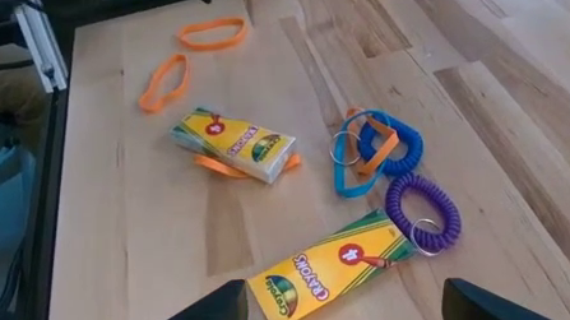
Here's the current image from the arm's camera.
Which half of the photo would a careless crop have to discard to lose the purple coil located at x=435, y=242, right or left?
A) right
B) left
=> A) right
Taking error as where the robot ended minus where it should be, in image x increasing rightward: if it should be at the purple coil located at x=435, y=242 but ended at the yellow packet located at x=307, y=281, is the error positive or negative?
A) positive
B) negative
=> B) negative
